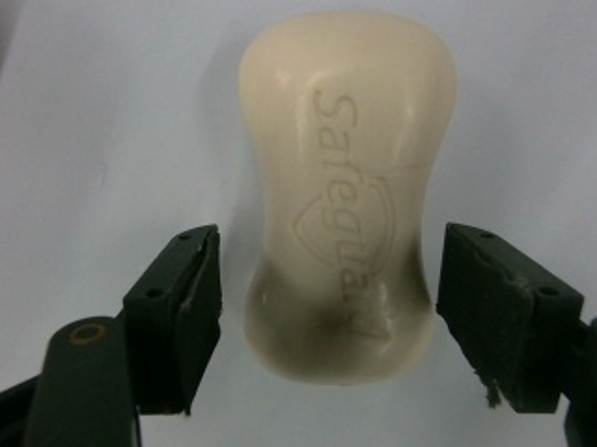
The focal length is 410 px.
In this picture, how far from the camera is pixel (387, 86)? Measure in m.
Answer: 0.086 metres
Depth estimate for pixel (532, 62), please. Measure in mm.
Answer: 114 millimetres
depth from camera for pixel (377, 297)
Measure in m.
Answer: 0.097 metres
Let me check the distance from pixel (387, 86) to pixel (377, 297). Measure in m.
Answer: 0.048 metres
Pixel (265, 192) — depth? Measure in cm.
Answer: 8.9 centimetres
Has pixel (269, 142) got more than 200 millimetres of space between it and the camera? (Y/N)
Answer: N
